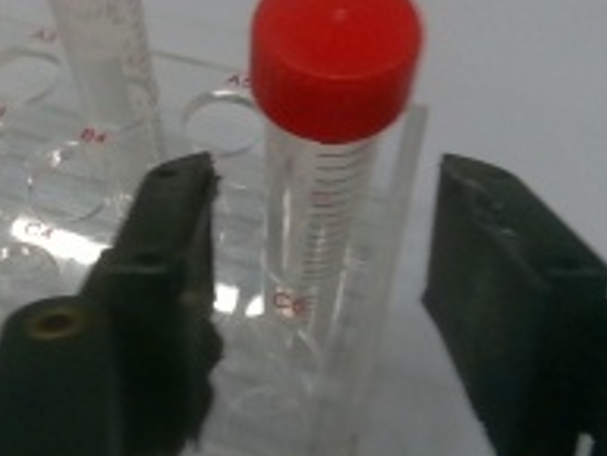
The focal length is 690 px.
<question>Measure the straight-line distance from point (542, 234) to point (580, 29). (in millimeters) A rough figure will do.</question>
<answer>210 millimeters</answer>
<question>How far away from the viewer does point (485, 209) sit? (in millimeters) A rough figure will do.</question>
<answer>89 millimeters</answer>
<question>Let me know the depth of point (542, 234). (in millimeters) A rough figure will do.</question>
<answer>83 millimeters</answer>
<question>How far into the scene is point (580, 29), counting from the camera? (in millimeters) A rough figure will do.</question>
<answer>263 millimeters</answer>
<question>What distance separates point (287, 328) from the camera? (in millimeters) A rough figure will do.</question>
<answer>122 millimeters</answer>
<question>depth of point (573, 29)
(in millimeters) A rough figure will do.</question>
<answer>263 millimeters</answer>
